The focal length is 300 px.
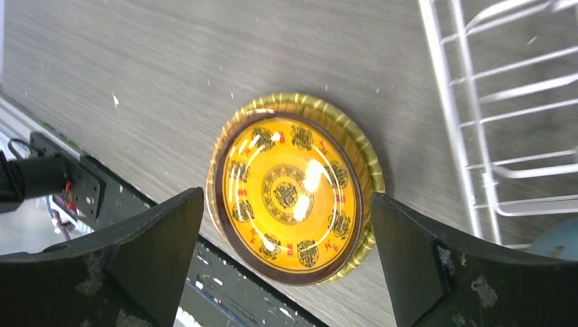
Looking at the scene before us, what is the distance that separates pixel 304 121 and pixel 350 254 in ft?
0.360

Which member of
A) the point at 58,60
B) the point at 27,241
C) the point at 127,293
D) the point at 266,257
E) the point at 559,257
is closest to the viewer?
the point at 127,293

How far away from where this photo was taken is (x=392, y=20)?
22.9cm

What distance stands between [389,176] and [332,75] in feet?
0.326

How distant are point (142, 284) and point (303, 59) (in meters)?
0.228

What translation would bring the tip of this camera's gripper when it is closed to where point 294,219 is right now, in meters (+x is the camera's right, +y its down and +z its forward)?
(0.007, 0.032, 0.110)

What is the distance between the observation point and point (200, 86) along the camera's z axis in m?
0.326

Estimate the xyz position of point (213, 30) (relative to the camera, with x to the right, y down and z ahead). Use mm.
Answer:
(-81, -141, 308)

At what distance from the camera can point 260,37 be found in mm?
284

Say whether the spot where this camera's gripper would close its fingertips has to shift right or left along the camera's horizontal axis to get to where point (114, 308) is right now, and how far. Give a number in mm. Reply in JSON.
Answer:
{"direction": "left", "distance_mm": 43}

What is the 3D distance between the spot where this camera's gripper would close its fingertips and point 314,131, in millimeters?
95

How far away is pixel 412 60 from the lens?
227 mm

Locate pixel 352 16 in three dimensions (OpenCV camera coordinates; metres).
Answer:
(0.051, -0.123, 0.243)

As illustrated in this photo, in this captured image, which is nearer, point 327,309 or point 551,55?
point 551,55

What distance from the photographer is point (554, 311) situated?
5.0cm

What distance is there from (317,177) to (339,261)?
0.069 metres

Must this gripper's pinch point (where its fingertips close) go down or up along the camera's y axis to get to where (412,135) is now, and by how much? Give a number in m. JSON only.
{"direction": "up", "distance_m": 0.040}

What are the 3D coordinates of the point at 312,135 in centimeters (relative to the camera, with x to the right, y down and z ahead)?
(1.7, -2.3, 23.5)

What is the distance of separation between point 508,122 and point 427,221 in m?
0.155

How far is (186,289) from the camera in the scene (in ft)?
1.236

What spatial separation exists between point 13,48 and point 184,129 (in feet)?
1.360

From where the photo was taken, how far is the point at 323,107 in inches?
9.42

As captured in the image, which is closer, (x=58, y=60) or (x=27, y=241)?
(x=58, y=60)

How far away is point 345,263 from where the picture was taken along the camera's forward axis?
0.231 metres

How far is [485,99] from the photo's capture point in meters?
0.208

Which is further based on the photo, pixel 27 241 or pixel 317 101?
pixel 27 241

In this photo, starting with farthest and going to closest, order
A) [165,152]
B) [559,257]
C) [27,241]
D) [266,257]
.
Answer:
[27,241]
[165,152]
[266,257]
[559,257]
